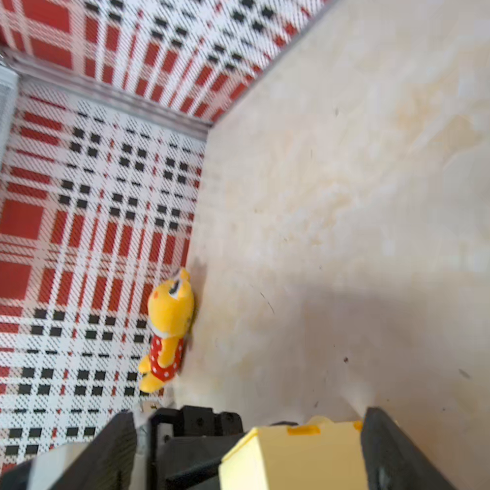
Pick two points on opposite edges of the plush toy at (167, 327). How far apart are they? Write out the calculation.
Physical size: about 20.0 cm
Endpoints: (159, 388), (174, 277)
Size in the image = sqrt((174 - 159)^2 + (388 - 277)^2) = 112 px
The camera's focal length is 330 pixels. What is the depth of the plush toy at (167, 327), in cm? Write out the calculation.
Depth = focal length * physical size / size in the image = 330 * 20.0 / 112 = 58.9 cm
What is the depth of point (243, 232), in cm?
50.1
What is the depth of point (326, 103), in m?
0.366
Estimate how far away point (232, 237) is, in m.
0.533
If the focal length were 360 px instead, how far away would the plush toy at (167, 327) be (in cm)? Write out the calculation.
Depth = focal length * physical size / size in the image = 360 * 20.0 / 112 = 64.3 cm
